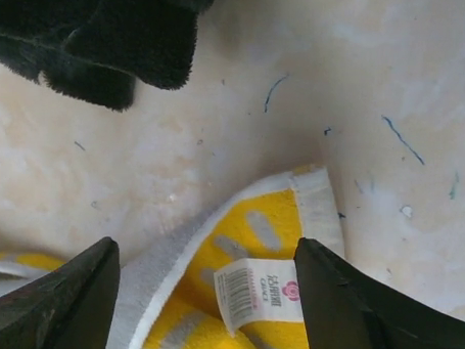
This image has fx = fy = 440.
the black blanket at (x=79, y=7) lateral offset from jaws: 0.039 metres left
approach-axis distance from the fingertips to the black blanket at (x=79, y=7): 0.047 metres
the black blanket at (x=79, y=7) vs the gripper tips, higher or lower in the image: higher
